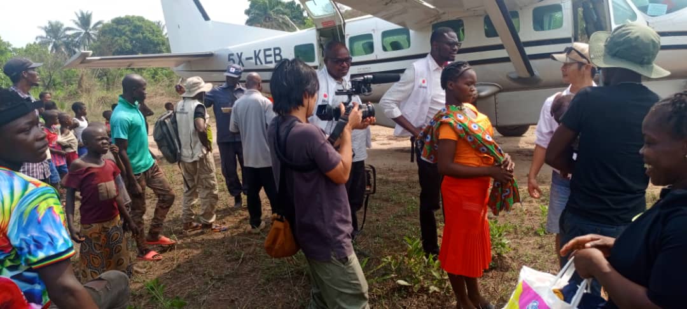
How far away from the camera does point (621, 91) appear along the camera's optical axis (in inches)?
77.8

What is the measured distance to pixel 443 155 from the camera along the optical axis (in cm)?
262

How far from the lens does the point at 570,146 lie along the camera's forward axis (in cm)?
224

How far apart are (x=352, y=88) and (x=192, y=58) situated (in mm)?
9180

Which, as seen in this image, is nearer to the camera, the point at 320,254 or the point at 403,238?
the point at 320,254

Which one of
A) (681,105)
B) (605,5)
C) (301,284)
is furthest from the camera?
(605,5)

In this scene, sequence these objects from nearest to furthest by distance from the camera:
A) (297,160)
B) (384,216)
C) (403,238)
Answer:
(297,160), (403,238), (384,216)

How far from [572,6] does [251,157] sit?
5647 mm

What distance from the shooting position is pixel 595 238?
1.54m

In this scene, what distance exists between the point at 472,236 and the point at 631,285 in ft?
4.78

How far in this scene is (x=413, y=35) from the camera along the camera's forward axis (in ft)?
25.9

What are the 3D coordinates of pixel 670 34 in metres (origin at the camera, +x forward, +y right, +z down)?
(6.39, 4.86, -1.79)

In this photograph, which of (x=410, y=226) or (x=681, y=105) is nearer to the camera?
(x=681, y=105)

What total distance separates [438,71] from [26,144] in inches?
121

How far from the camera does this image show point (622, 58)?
1966mm

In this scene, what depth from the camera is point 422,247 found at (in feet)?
12.7

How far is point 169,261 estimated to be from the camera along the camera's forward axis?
4242 millimetres

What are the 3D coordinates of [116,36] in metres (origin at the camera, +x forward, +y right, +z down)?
(49.03, -25.95, -13.47)

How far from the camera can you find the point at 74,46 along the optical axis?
182ft

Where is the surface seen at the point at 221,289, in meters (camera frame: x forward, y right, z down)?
(3.64, -1.04, 1.14)

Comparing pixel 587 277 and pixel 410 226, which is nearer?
pixel 587 277

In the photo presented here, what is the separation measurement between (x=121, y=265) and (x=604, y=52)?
11.6ft

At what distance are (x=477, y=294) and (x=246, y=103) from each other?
2.98 metres
